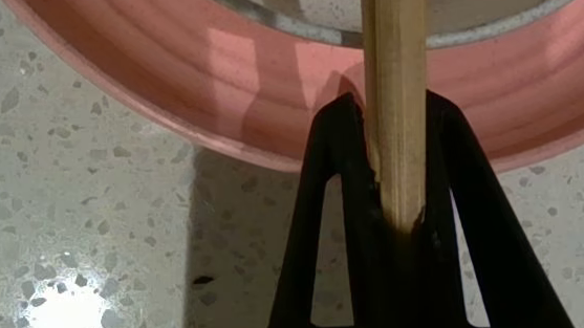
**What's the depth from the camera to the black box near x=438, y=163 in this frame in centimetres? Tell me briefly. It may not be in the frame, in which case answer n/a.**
n/a

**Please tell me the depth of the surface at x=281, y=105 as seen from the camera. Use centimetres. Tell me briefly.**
Around 14.9cm.

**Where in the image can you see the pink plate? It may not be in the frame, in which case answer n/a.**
x=499, y=80

